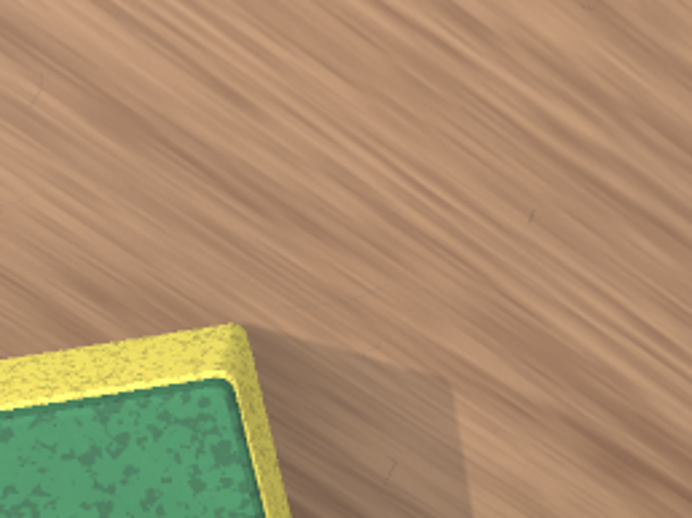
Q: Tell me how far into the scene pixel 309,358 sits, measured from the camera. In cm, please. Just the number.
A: 25.0
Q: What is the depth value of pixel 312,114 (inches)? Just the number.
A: 9.1
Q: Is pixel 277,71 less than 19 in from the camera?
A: Yes.
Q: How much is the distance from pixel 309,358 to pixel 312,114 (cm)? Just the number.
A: 5.2
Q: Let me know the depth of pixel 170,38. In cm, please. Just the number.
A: 22.7
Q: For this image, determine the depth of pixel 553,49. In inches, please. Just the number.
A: 8.9
